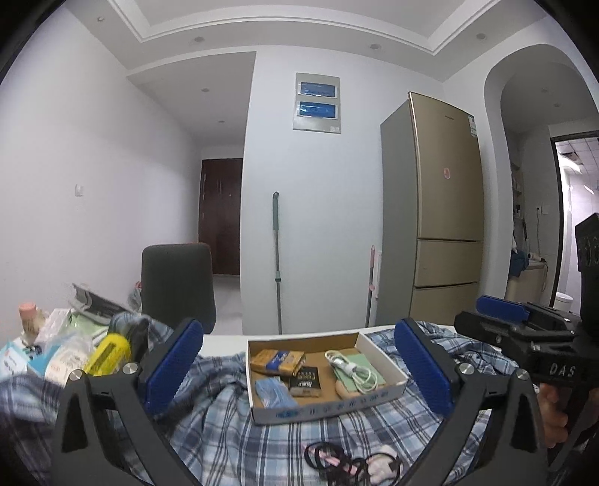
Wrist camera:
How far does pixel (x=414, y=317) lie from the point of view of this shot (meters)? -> 1.082
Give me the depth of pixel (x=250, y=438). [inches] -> 8.6
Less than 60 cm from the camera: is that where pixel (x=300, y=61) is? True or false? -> false
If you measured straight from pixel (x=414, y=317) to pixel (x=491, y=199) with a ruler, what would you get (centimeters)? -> 104.3
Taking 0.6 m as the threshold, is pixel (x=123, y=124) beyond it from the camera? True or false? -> true
